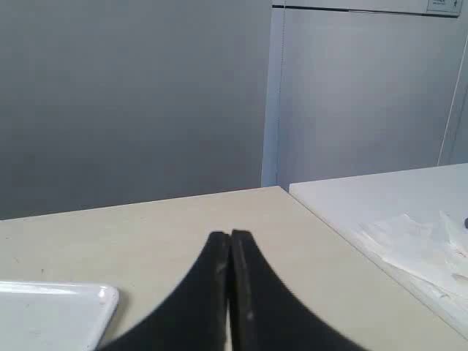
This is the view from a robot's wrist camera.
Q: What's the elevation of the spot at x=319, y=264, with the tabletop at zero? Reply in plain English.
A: Relative to the tabletop, the height of the spot at x=319, y=264 is 0 millimetres.
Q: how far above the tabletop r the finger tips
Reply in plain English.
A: To bring its tips level with the tabletop, the hand must descend 238 millimetres.
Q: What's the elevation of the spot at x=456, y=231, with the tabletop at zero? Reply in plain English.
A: Measured up from the tabletop, the spot at x=456, y=231 is at 27 millimetres.
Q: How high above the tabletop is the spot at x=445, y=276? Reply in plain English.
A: Relative to the tabletop, the height of the spot at x=445, y=276 is 15 millimetres.
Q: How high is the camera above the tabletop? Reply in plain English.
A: The lens's height over the tabletop is 308 millimetres.
